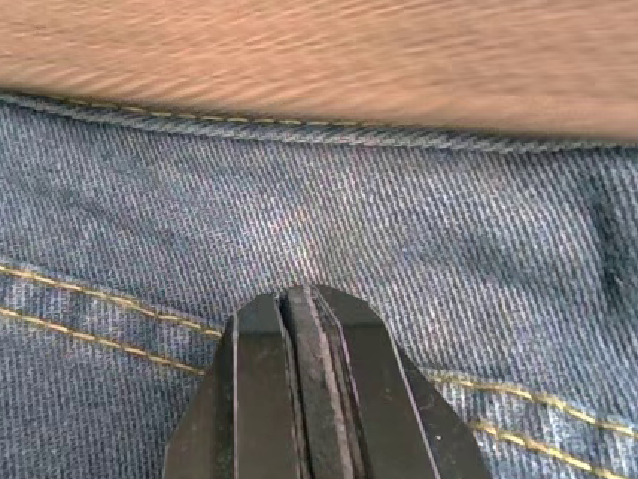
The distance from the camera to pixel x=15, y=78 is 10 cm.
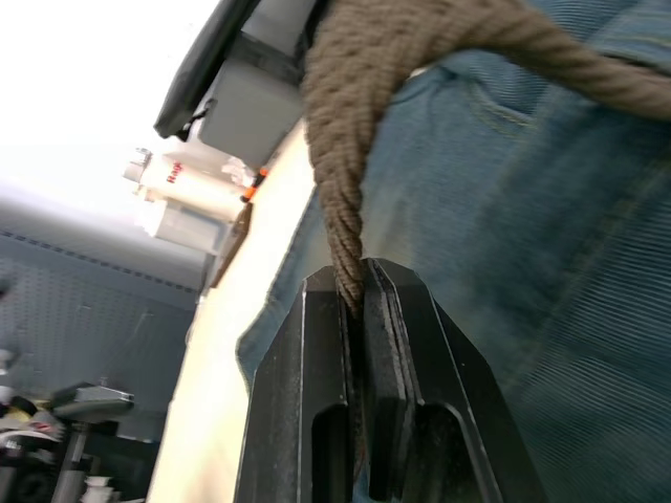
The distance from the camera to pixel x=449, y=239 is 17 cm.
